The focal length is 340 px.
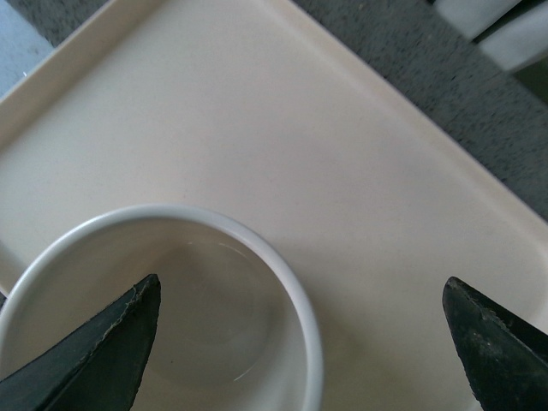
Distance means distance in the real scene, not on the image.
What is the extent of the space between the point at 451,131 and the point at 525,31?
6.3 centimetres

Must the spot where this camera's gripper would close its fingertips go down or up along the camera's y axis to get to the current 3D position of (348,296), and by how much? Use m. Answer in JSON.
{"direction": "down", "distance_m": 0.026}

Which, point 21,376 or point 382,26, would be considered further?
point 382,26

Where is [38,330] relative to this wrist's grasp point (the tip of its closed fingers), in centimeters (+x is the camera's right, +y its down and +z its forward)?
(-8.2, 1.6, 0.6)

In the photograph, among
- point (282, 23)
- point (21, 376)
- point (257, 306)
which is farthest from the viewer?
point (282, 23)

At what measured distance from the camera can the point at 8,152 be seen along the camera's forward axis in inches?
7.34

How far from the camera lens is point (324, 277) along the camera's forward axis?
0.188 metres

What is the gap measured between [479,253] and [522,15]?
133 mm

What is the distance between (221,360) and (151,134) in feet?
0.427

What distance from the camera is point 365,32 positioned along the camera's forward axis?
0.212 metres

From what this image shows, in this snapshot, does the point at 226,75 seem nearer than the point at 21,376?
No

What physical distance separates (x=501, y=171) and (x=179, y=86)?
0.199 metres

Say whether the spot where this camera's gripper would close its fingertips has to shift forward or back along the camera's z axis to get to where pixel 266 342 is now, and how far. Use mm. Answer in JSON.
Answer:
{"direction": "forward", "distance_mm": 80}

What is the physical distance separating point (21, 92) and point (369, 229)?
0.676 feet

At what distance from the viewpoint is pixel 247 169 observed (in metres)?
0.194

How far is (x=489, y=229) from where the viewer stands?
0.197m

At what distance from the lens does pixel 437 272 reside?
0.192 meters

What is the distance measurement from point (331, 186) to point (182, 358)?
0.123 metres

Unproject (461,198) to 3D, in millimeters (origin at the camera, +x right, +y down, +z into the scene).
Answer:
(110, -7, 199)

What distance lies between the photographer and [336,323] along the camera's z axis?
0.185 metres

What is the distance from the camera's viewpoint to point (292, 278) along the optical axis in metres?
0.101

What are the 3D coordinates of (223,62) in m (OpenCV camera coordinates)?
(-0.030, -0.087, 0.202)

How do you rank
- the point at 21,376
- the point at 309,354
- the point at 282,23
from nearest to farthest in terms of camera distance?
the point at 21,376 → the point at 309,354 → the point at 282,23

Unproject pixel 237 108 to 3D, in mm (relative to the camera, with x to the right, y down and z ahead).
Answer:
(-21, -59, 199)

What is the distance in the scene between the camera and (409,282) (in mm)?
191

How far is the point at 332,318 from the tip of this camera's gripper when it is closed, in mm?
96

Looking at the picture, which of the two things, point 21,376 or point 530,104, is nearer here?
point 21,376
